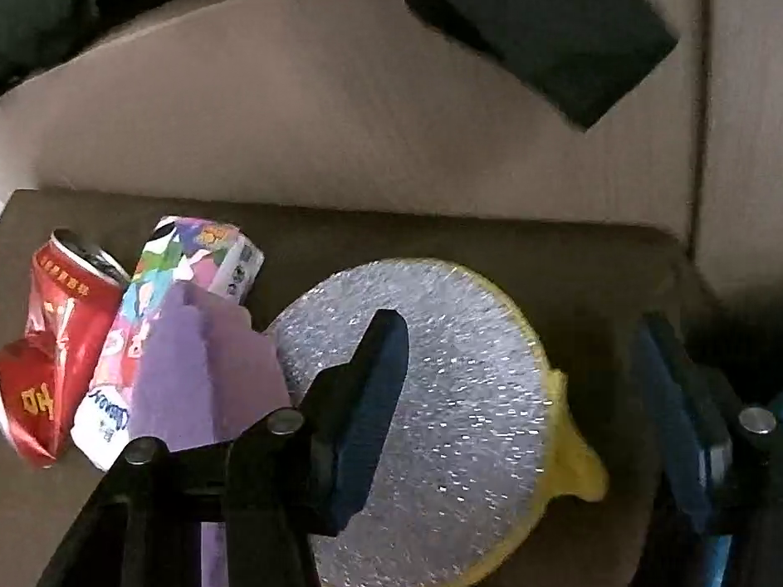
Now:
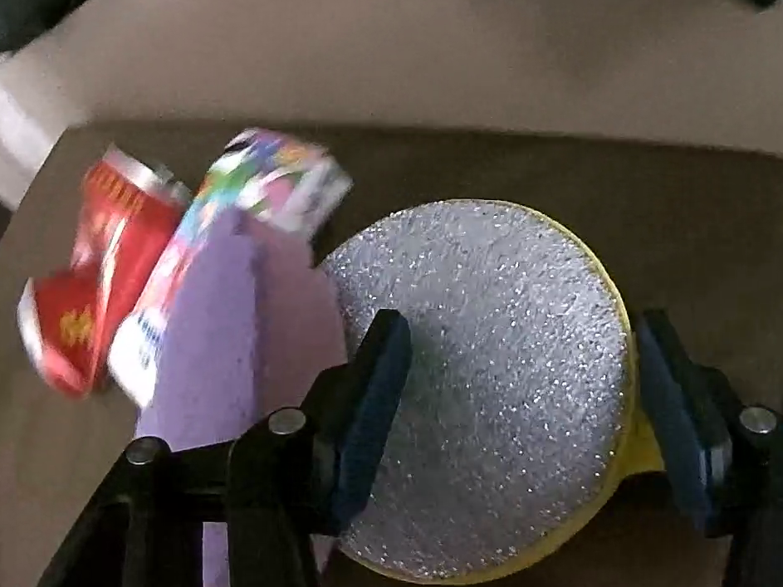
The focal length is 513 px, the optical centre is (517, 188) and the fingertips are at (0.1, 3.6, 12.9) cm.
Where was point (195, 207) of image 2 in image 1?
[134, 288]
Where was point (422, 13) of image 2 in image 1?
[311, 112]
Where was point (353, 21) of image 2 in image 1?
[255, 116]
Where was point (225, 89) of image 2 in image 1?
[152, 169]
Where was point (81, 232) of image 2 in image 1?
[34, 304]
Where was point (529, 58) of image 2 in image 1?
[409, 153]
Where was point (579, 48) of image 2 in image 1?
[450, 145]
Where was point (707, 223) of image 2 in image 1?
[597, 285]
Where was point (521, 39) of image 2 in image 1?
[400, 137]
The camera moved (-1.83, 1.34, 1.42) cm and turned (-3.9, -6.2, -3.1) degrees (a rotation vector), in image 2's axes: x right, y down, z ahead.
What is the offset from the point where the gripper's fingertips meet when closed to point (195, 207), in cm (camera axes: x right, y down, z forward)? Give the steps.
Same point in image 1: (134, 288)
Lens distortion: too large to triangulate
Estimated depth ≈ 16.3 cm
Right of the camera ≈ -12.0 cm
Down from the camera ≈ 0.7 cm
Offset = (right, down, depth) − fingertips = (-12.0, 0.7, 16.3) − (0.1, 3.6, 12.9) = (-12.1, -2.9, 3.4) cm
Between the fingers? no
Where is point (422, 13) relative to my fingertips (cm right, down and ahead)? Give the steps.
Same point in image 1: (311, 112)
Lens distortion: small
Without the rotation = (311, 112) rotated by (3.9, 6.2, 3.1) degrees = (376, 70)
Shift in y = 70 − 13 = 57 px
Pixels from centre = 70 − 188 = -118 px
Depth = (focal length × move down − pixels from centre × move ahead) ÷ shift = (513 × 1.34 − (-118) × 1.42) ÷ 57 = (687.42 − (-167.56)) ÷ 57 = 854.98 ÷ 57 = 15.0 cm
Right of the camera ≈ -3.0 cm
Down from the camera ≈ -5.4 cm
Offset = (right, down, depth) − fingertips = (-3.0, -5.4, 15.0) − (0.1, 3.6, 12.9) = (-3.1, -9.0, 2.1) cm
Between the fingers? no
